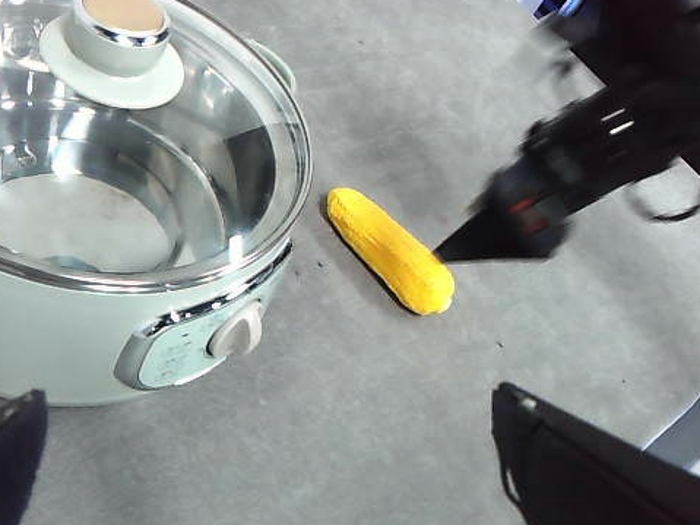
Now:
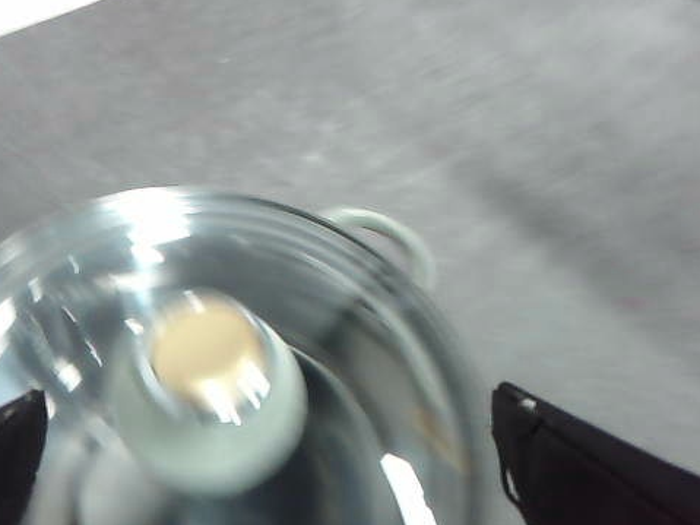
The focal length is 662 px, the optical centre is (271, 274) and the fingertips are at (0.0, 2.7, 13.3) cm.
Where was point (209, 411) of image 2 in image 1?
[112, 32]
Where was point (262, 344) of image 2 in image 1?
[162, 26]
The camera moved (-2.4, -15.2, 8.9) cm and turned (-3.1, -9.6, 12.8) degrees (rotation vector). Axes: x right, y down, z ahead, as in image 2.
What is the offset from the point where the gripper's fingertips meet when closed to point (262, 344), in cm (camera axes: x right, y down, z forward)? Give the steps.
Same point in image 1: (162, 26)
Lens distortion: small
Without the rotation = (162, 26) rotated by (3.1, 9.6, -12.8) degrees = (216, 8)
Disparity in y = 8 - 344 = -336 px
Pixels from centre = 8 - 274 = -266 px
Depth = (focal length · move down - pixels from centre · move ahead) / disparity = (662 · (-15.2) - (-266) · 8.9) / (-336) = (-10062.4 - (-2367.4)) / (-336) = -7695 / (-336) = 22.9 cm
Right of the camera = (x - centre x) · depth / focal length = (262 - 271) · 22.9 / 662 = -0.3 cm
Down from the camera = (y - centre y) · depth / focal length = (344 - 274) · 22.9 / 662 = 2.4 cm
From the fingertips = (right, down, depth) - fingertips = (-0.3, 2.4, 22.9) - (0.0, 2.7, 13.3) = (-0.3, -0.3, 9.6) cm
Between the fingers? no
